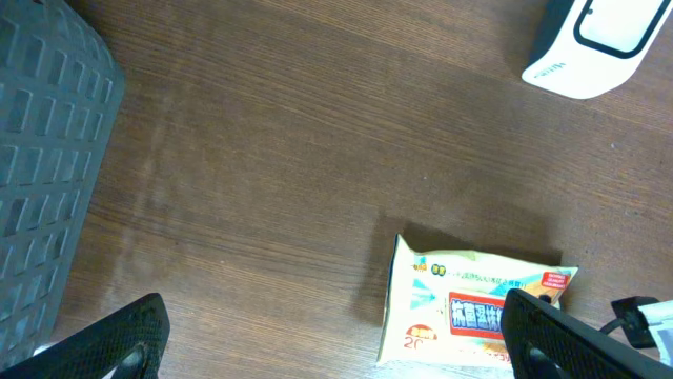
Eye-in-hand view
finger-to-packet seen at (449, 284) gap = 30.4 cm.
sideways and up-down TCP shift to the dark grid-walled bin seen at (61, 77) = Left: 19.6 cm, then up: 3.9 cm.
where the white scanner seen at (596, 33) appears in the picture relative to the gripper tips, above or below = Above.
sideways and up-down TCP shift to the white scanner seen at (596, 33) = Right: 25.3 cm, then up: 6.5 cm.
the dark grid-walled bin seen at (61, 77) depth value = 24.0 cm.
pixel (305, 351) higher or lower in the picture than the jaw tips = Lower.
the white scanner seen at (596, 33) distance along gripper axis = 29.4 cm.
